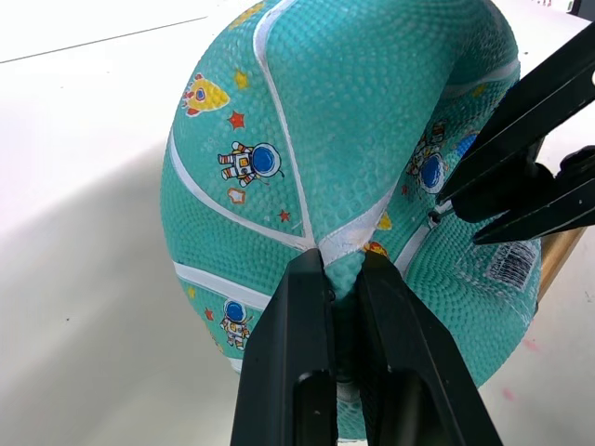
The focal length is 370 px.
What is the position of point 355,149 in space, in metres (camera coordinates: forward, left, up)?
(0.083, -0.013, 0.017)

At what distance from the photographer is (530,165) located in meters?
0.12

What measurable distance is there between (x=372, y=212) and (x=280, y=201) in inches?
1.12

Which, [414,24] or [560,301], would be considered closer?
[414,24]

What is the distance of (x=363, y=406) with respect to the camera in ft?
0.24

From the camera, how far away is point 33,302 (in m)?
0.20

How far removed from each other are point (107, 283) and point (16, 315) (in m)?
0.05

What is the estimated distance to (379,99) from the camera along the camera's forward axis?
0.08 m

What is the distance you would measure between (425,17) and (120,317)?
0.634ft

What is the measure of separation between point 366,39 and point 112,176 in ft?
0.72

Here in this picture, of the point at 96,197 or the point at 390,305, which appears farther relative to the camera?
the point at 96,197

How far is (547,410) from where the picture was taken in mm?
192

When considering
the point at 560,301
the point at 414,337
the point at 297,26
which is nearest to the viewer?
the point at 414,337

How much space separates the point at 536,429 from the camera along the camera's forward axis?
0.19m

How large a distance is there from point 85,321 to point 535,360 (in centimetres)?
24.9

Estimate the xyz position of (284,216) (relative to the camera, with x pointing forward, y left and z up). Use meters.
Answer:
(0.101, 0.004, 0.002)

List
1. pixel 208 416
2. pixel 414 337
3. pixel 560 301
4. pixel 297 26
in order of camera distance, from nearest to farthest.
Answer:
pixel 414 337, pixel 297 26, pixel 208 416, pixel 560 301

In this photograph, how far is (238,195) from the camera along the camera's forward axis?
10.8cm

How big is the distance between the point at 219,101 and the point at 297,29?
1.21 inches

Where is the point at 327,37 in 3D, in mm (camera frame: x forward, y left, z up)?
(85, -7, 43)

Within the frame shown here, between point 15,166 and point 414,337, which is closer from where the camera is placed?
point 414,337

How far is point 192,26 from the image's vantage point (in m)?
0.38

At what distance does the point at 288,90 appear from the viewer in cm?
8.8
